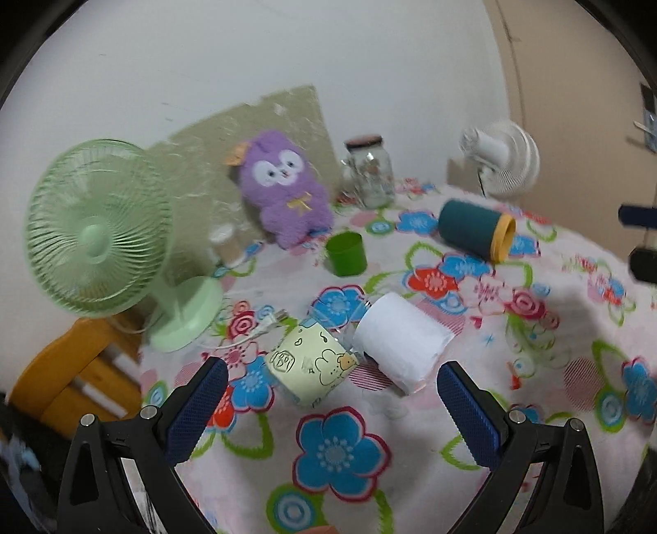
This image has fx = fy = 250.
which way does the small green cup at (346,253) move in the image to get to the white cup at (400,345), up or down? -> Down
Quick one: the small green cup at (346,253) narrower than 6 cm? -> Yep
Suppose the small green cup at (346,253) doesn't move. Would the yellow cartoon cup at (312,364) have to travel farther from the camera or closer to the camera to reach it? -> Farther
Which way does the yellow cartoon cup at (312,364) have to go in the picture to reach the small green cup at (346,253)? Up or down? -> Up
Moving the small green cup at (346,253) so it sits at the white cup at (400,345): farther from the camera, or closer to the camera? -> Closer
